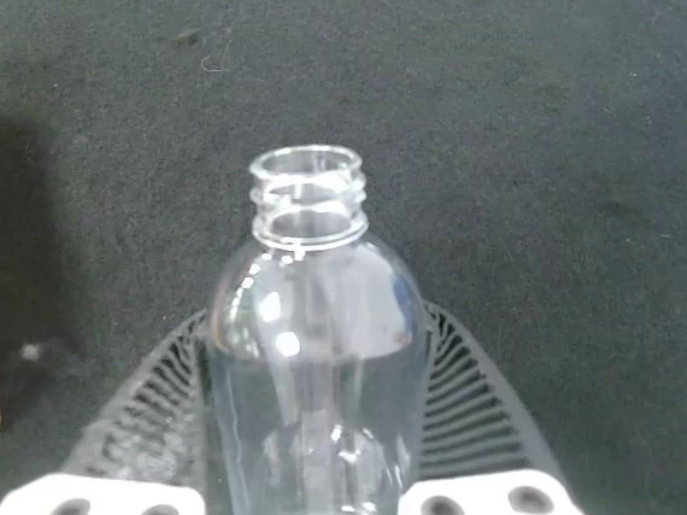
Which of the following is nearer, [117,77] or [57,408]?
[57,408]

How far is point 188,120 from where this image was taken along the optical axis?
0.245 meters

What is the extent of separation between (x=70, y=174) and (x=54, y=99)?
0.139 ft

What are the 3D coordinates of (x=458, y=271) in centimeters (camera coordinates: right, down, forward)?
(4.6, 0.6, 21.8)

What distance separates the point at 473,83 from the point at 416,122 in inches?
1.35

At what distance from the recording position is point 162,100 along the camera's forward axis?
9.81 inches

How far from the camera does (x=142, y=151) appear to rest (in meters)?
0.239

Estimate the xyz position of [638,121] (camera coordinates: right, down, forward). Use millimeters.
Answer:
(132, -61, 245)

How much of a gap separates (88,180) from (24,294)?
5.4 centimetres

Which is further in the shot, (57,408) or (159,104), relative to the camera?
(159,104)

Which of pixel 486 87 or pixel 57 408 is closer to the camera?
pixel 57 408

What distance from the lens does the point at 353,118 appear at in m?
0.244

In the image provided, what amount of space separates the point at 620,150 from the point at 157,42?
0.219 m

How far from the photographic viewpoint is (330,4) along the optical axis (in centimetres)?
27.0

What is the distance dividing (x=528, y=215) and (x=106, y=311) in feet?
0.570

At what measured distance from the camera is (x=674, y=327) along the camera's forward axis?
210mm

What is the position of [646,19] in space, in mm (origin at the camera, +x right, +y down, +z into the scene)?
(148, -116, 267)

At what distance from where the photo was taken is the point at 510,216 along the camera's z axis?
22.8 centimetres

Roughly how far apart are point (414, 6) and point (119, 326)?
20.0 centimetres

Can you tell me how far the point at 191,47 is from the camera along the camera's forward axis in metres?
0.261

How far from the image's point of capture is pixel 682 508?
0.609 feet
